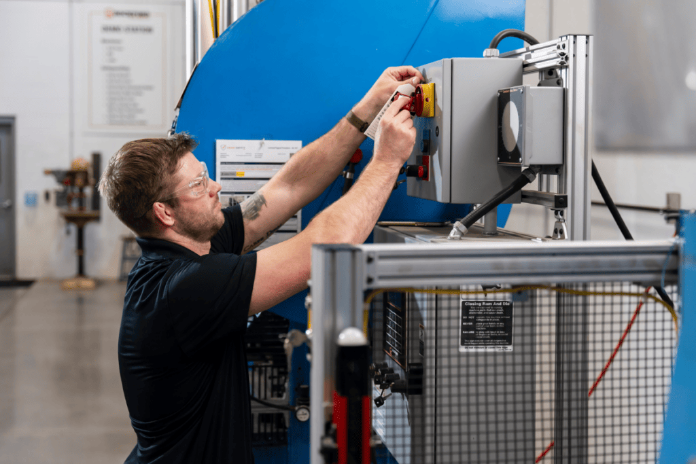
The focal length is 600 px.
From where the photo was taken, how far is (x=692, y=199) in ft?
7.03

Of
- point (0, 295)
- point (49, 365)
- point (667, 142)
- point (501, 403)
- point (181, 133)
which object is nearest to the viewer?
point (501, 403)

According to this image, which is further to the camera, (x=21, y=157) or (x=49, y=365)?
(x=21, y=157)

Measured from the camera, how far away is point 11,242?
7.52m

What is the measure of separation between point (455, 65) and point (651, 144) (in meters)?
1.34

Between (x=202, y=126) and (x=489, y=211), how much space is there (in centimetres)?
87

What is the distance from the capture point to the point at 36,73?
7316mm

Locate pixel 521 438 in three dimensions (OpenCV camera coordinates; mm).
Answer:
(384, 456, 1323)

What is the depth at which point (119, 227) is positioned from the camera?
759 centimetres

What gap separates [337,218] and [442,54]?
0.74 meters

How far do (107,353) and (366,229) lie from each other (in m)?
4.35

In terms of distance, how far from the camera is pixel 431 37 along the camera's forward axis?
173 cm

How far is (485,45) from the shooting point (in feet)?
5.69

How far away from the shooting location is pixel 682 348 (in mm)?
797

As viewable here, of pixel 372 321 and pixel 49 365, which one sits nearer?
pixel 372 321

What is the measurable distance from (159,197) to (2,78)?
23.7ft

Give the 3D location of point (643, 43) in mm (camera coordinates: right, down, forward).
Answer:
(1155, -739, 2342)

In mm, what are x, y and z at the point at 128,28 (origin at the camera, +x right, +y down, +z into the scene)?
(-2689, -2501, 7348)

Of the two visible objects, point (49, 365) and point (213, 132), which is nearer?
point (213, 132)

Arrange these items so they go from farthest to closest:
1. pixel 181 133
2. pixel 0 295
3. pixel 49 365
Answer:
pixel 0 295
pixel 49 365
pixel 181 133

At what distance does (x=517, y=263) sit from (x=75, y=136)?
7.64 meters

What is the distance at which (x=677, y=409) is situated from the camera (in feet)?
2.58

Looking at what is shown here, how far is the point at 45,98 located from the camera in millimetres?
7352
